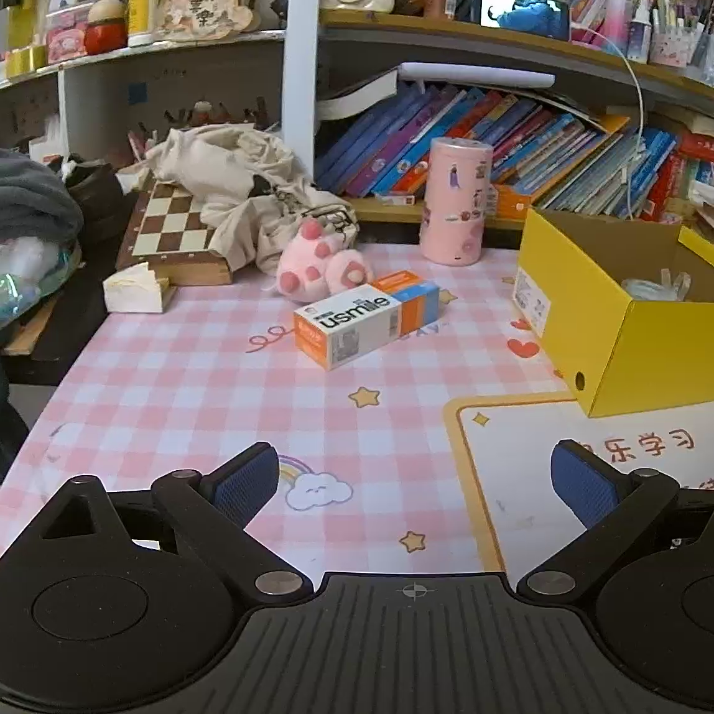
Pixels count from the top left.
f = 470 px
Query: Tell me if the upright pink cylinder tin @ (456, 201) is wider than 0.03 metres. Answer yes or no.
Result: yes
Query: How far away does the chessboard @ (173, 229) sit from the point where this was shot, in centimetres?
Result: 50.2 centimetres
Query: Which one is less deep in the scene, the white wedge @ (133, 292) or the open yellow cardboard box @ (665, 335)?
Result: the open yellow cardboard box
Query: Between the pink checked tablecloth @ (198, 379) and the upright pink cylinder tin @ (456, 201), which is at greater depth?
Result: the upright pink cylinder tin
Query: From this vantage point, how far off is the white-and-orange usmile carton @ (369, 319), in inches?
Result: 16.6 inches
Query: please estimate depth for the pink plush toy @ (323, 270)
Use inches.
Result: 18.5 inches
